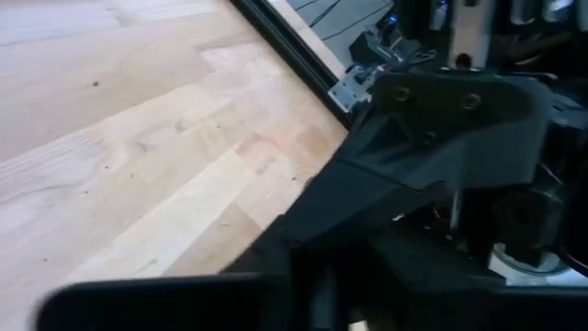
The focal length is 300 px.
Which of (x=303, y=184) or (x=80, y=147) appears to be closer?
(x=80, y=147)

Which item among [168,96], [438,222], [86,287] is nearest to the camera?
[86,287]

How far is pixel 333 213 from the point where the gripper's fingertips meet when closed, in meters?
0.031

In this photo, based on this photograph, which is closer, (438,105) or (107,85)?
(438,105)

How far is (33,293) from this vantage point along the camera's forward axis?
19.2 centimetres

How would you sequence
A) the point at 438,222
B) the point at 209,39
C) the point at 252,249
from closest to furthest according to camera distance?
the point at 252,249 < the point at 438,222 < the point at 209,39

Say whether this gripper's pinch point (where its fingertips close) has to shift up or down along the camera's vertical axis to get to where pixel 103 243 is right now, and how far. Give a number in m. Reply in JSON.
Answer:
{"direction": "down", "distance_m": 0.039}

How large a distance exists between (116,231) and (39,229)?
0.157 feet

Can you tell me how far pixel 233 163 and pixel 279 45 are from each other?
26.8 cm

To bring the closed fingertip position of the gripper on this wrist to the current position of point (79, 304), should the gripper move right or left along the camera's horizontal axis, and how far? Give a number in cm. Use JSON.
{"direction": "left", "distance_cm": 3.7}

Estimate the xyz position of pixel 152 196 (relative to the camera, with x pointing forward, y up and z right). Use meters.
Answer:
(0.269, -0.025, -0.130)

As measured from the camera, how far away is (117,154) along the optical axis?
268mm

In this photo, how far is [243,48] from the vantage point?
46.3 cm

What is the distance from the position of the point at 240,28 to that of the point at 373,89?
0.445 m

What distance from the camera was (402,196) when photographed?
0.263ft

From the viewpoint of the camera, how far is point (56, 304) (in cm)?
3.6

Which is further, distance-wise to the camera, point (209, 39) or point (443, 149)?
point (209, 39)

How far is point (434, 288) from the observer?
5.6 centimetres

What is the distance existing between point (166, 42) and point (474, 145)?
15.33 inches

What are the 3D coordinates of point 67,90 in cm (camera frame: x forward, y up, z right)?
(26.9, 7.1, -20.9)

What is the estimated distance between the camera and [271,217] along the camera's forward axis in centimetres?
33.7

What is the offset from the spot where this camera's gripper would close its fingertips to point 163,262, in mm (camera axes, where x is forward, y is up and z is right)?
(138, -59, -121)

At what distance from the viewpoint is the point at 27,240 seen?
0.203 m

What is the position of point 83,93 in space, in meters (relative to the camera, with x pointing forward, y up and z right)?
(0.277, 0.071, -0.200)

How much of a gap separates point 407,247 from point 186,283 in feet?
0.186

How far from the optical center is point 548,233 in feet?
0.337
